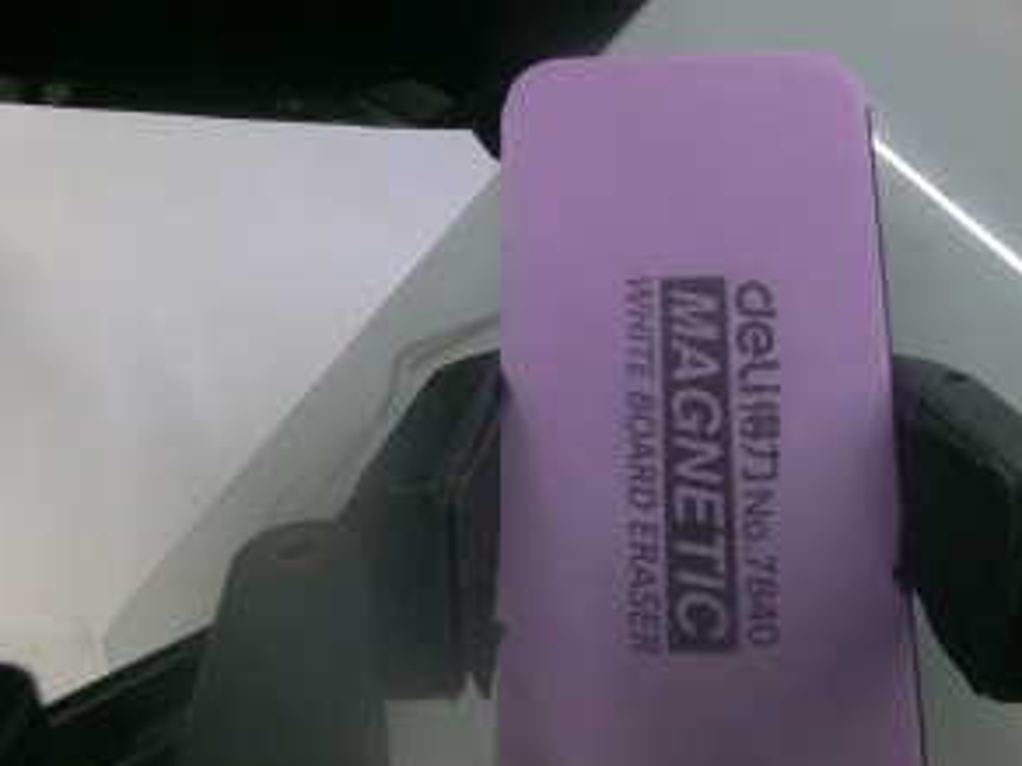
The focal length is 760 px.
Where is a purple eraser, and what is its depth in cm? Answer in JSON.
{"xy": [705, 659], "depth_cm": 7.9}
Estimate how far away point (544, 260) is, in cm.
8.7
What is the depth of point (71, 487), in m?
0.267
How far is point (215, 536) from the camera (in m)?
0.217
